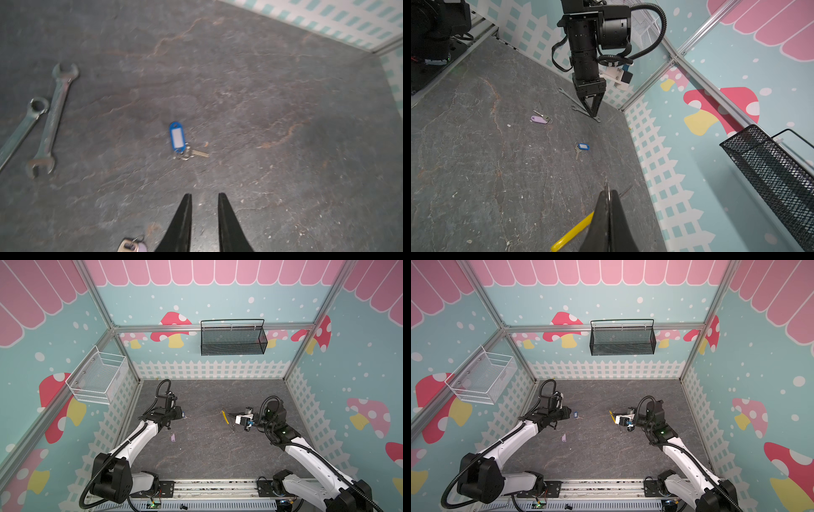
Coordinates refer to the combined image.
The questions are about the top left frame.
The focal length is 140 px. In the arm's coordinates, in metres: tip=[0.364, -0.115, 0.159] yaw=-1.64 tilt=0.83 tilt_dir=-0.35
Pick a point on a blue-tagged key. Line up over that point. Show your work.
Blue-tagged key: pixel (177, 139)
Spot straight below the gripper: (176, 186)
Error right in the picture: about -0.004 m
Error up in the picture: about 0.067 m
Picture right, in the arm's axes = (cos(yaw), sin(yaw)) = (cos(-1.64), sin(-1.64)) = (-0.069, -0.998)
Picture up, in the arm's axes = (-sin(yaw), cos(yaw)) = (0.998, -0.069)
Move = error right * picture right + error up * picture up = -0.004 * (-0.069, -0.998) + 0.067 * (0.998, -0.069) = (0.067, -0.001) m
Target = tip + move = (0.364, -0.115) + (0.067, -0.001) = (0.431, -0.116) m
Distance to move = sqrt(0.067^2 + (-0.001)^2) = 0.067 m
Lined up before the move (within 0.02 m)? 0.067 >= 0.02, so no
